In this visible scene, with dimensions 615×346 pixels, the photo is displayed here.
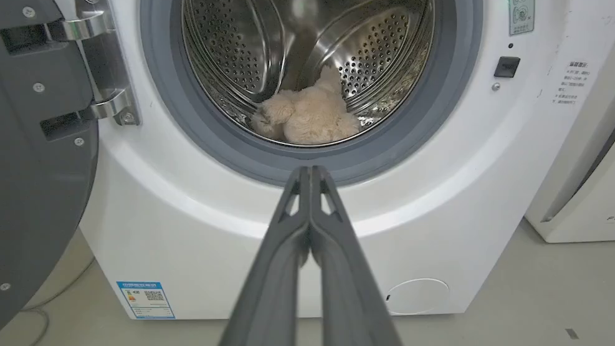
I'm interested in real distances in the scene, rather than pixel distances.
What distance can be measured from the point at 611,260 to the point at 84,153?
1.066 m

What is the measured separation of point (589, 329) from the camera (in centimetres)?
57.6

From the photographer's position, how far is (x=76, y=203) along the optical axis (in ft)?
1.006

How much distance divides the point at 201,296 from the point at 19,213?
0.989 ft

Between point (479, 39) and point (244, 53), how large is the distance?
1.692 ft

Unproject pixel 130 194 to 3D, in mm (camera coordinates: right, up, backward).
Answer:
(-217, -27, -380)

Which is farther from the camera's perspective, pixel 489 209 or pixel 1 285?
pixel 489 209

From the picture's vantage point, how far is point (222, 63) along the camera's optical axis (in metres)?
0.694

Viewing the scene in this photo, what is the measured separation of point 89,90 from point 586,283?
3.176 feet

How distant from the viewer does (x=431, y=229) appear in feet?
1.412

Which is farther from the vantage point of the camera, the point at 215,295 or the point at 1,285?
the point at 215,295

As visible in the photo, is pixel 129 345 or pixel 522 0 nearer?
pixel 522 0

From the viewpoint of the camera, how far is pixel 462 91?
33.1cm

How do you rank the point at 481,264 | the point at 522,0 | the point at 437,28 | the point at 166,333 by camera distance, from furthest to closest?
the point at 166,333 > the point at 481,264 > the point at 437,28 > the point at 522,0

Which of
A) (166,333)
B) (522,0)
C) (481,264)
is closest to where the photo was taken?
(522,0)

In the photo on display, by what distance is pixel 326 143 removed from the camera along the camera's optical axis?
0.488m

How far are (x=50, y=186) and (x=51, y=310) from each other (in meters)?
0.475

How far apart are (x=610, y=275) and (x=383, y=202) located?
68.0 centimetres

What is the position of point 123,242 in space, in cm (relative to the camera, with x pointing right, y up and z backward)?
(-25.4, -9.6, -43.0)

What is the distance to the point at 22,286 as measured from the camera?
0.991 ft

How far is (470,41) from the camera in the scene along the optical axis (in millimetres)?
295

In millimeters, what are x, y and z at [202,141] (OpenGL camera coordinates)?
(-123, 37, -360)

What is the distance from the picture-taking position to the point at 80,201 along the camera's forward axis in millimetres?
308
